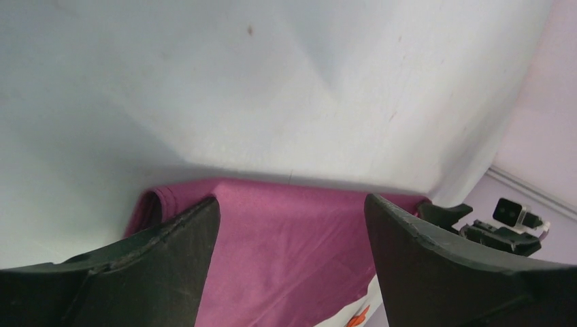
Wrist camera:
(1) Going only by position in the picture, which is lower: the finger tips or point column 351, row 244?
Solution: point column 351, row 244
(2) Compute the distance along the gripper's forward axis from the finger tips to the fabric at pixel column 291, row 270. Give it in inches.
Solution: 0.5 in
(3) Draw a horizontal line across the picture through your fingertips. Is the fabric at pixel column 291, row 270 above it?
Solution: no
